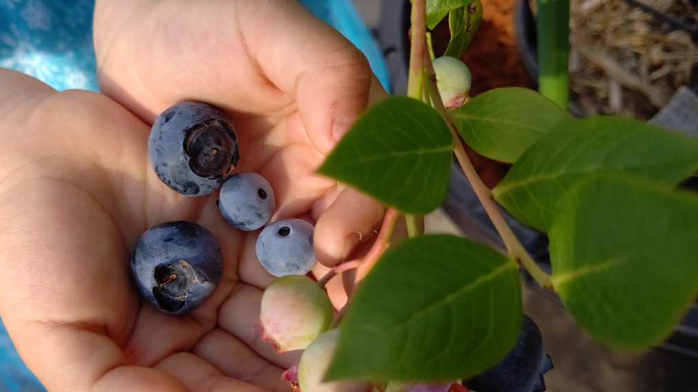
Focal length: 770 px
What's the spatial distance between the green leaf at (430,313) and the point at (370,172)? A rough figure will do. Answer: My estimate is 3 cm.
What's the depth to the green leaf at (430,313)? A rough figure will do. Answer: It's roughly 14 cm from the lens.
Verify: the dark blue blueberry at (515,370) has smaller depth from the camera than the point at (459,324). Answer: no
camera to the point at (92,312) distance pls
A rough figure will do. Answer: I'd estimate 28 cm.
